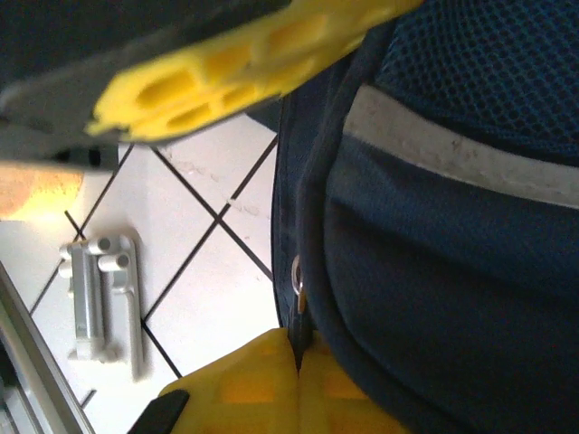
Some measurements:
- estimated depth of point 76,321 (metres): 0.253
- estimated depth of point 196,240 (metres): 0.240
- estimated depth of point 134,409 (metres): 0.258
